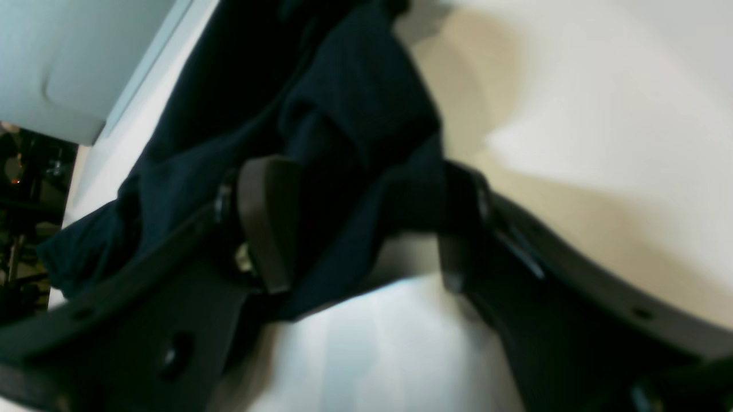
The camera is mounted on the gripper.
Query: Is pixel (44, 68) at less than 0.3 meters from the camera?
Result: no
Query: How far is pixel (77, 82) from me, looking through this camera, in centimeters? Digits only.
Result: 50.7
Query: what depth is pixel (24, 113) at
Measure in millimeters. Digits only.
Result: 525
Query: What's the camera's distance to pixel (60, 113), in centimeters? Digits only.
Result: 54.1
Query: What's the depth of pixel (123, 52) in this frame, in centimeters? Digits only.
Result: 48.4
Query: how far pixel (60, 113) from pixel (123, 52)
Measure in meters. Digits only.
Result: 0.183
